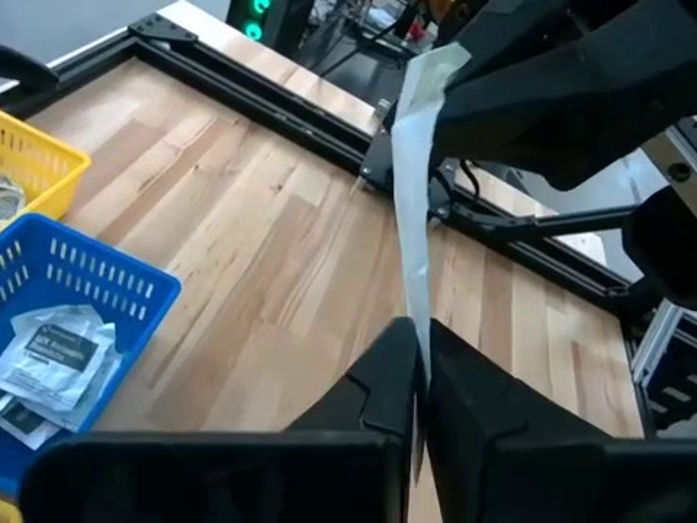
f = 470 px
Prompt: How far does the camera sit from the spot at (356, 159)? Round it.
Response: 0.60 meters

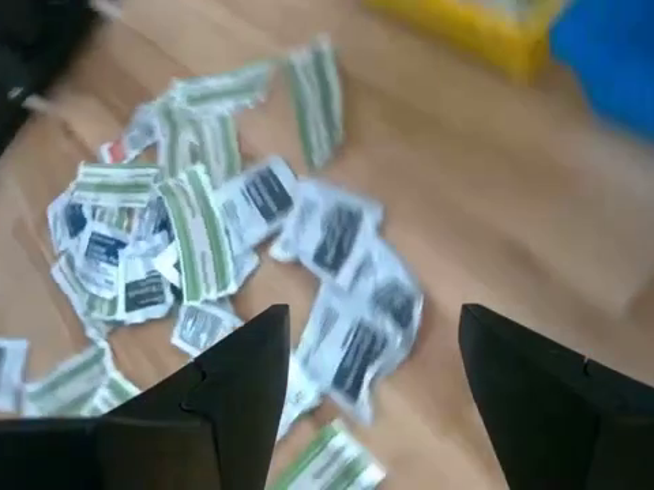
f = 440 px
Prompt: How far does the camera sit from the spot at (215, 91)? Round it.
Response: 0.31 meters

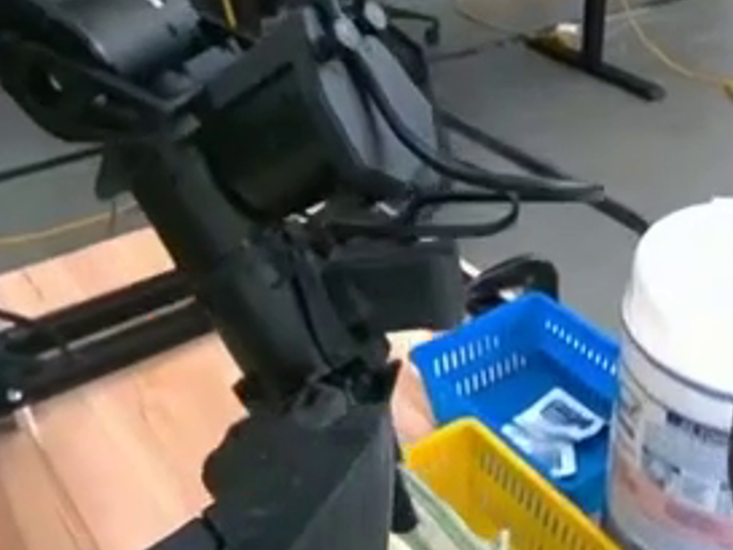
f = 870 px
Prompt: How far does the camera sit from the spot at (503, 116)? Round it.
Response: 3.00 meters

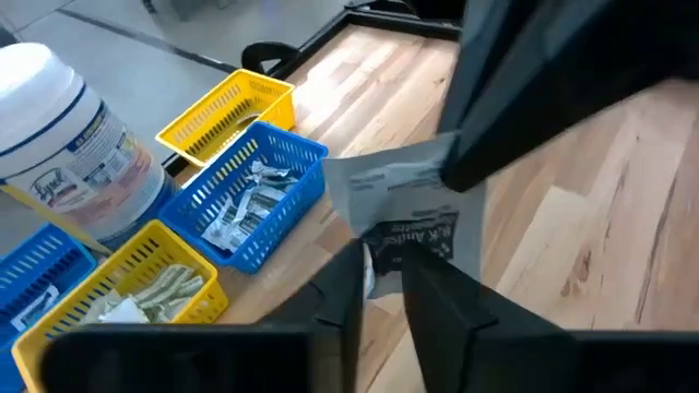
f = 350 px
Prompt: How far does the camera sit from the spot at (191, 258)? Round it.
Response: 0.32 meters

